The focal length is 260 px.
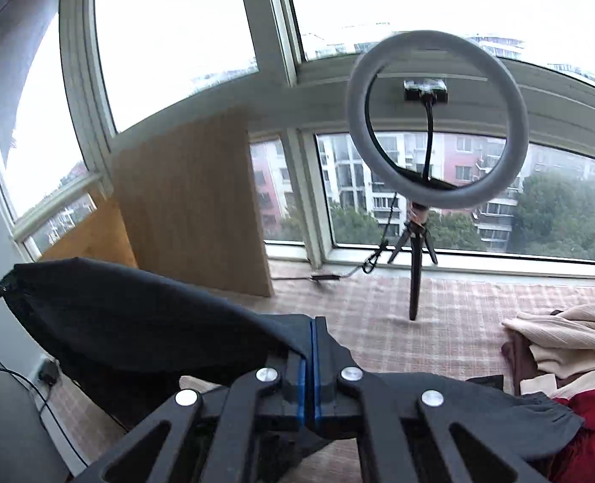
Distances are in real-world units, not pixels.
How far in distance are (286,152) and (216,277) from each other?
351mm

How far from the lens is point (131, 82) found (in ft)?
1.844

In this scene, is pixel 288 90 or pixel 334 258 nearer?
pixel 288 90

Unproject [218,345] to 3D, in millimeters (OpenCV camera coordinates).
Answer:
(-37, 47, 109)

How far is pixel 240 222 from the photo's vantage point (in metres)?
0.544

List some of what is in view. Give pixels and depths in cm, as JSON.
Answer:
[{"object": "checked mat", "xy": [458, 311], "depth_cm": 42.1}]

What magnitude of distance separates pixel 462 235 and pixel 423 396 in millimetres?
578

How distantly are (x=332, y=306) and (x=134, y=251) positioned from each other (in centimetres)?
69.4

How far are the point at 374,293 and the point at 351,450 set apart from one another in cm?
31.9

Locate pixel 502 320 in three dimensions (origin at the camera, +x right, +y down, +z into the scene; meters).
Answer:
(0.391, 0.146, 0.370)

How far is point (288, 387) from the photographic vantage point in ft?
0.239

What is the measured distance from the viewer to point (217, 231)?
58.0cm

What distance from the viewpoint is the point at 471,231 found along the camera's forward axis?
1.655 feet

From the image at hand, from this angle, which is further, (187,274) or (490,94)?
(187,274)

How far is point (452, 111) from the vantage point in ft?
1.070

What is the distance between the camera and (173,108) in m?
0.523

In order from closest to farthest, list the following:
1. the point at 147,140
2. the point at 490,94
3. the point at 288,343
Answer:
the point at 288,343 < the point at 490,94 < the point at 147,140

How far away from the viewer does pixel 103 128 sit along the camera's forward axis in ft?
2.108
